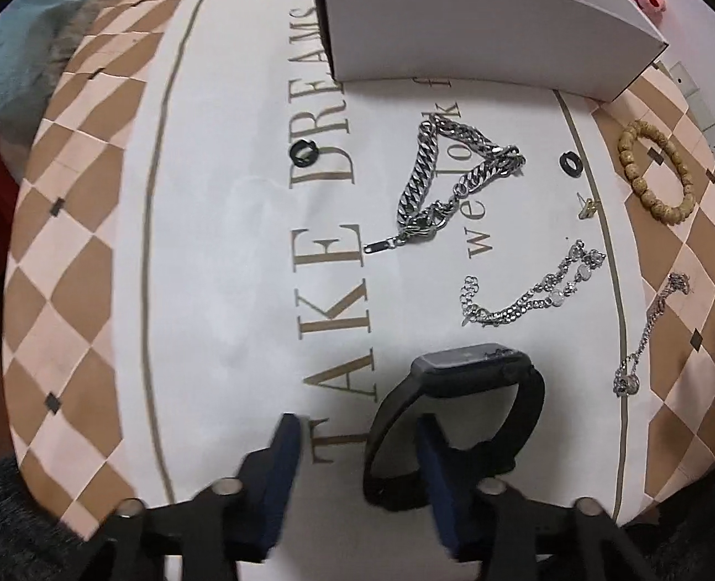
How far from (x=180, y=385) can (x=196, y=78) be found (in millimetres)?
172

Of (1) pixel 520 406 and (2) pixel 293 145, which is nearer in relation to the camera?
(1) pixel 520 406

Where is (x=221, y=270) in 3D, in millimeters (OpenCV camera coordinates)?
(-57, -9, 136)

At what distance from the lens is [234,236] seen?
13.9 cm

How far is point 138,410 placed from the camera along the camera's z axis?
0.127 m

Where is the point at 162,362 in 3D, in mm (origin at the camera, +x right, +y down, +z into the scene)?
(-87, 29, 130)

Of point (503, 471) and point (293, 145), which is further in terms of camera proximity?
point (293, 145)

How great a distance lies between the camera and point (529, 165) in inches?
5.64

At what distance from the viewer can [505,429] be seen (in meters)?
0.117

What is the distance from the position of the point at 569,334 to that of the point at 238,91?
0.203 metres

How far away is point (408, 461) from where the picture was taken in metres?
0.122

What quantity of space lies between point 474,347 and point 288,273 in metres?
0.079

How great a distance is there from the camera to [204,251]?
13.8cm

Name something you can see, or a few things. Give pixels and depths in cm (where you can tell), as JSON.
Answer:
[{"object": "watch", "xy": [465, 400]}, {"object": "table", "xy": [222, 290], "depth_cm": 13.5}]

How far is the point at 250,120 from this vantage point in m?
0.149

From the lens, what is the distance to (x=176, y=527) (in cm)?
5.9

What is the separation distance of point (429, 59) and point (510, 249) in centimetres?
10.2
